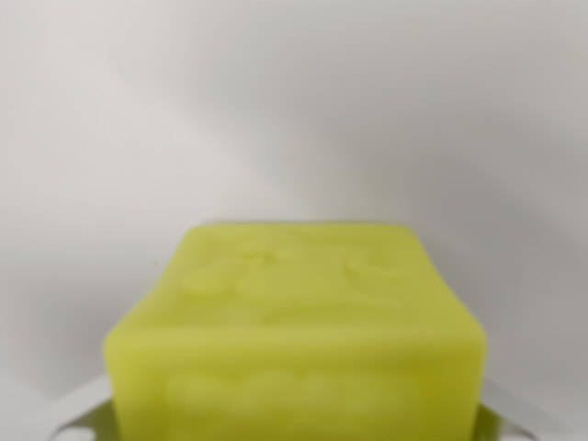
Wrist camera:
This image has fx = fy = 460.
Camera-to-spot at pixel <9, 49> range (metres)? Leave out the unit.
Answer:
0.108
Estimate the distance from the camera to the spot at pixel <32, 371>. Answer in metres. Leave out the unit.
Answer:
0.133
Report the depth value at the spot at pixel <538, 62>. Answer in metres. Leave out the unit.
Answer:
0.110
How long would a straight line from the spot at pixel <361, 176> to the spot at pixel <9, 49> be (metres)? Leave out the unit.
Answer:
0.088
